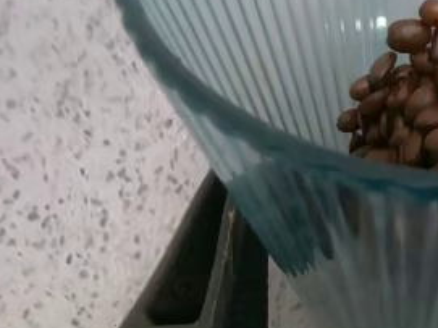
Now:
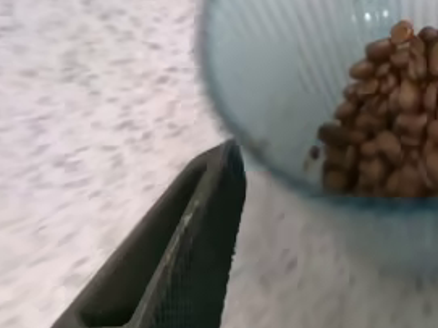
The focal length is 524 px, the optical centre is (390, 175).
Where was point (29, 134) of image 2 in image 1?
[2, 178]
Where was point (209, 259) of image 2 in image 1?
on the gripper
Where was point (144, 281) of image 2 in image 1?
on the gripper
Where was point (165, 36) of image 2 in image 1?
hidden
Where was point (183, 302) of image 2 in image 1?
on the gripper
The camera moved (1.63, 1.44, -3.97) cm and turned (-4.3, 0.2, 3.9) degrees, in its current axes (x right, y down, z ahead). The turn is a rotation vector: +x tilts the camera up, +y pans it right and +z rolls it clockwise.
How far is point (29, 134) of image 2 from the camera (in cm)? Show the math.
Same point in image 1: (2, 178)
Lens distortion: too large to triangulate
Depth ≈ 23.3 cm
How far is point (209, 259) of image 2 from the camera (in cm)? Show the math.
Same point in image 1: it moves with the camera, so can't triangulate
Depth ≈ 9.8 cm
